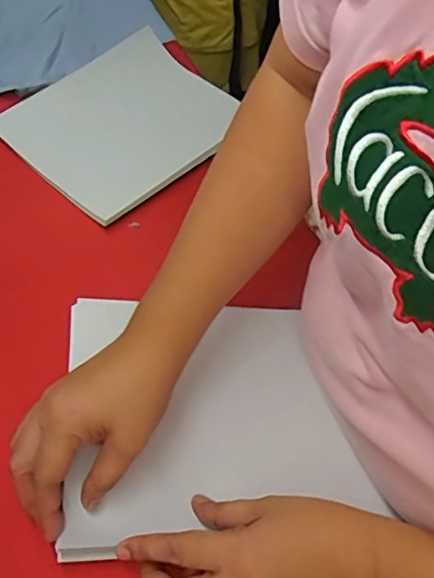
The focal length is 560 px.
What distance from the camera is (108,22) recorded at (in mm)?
796

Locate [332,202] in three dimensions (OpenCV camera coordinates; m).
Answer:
(0.053, -0.040, 0.262)

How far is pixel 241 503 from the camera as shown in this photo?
1.300 feet

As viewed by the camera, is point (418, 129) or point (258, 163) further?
point (258, 163)

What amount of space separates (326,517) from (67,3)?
76.5cm

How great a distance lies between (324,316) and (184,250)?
108mm

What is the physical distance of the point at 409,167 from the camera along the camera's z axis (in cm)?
22.0

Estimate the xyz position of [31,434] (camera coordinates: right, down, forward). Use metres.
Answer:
(-0.130, 0.102, 0.384)

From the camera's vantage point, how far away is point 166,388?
405 millimetres

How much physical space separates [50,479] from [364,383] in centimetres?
21.8

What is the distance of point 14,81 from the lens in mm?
679

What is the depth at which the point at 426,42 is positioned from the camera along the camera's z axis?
0.684ft

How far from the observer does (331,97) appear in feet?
0.82

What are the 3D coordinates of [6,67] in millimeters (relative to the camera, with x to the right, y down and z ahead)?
(-267, -282, 689)

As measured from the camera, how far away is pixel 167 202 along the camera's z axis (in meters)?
0.60

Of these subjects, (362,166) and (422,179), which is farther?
(362,166)

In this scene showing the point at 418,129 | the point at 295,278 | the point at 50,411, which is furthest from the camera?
the point at 295,278

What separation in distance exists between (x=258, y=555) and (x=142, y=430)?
0.11m

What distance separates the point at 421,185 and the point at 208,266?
207 millimetres

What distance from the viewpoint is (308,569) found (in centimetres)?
34.0

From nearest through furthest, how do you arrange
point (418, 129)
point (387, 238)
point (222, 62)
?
1. point (418, 129)
2. point (387, 238)
3. point (222, 62)

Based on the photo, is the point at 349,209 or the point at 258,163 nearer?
the point at 349,209

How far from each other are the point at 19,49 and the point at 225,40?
0.45 meters
